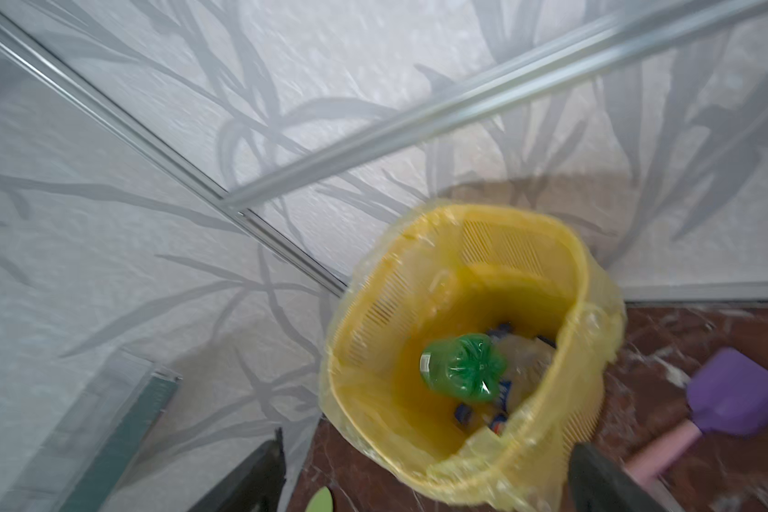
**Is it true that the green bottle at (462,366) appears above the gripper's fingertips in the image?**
Yes.

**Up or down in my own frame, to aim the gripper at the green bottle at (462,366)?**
Down.

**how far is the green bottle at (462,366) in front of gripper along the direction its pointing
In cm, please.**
25.8 centimetres.

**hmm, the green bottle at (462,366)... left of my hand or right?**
Right.

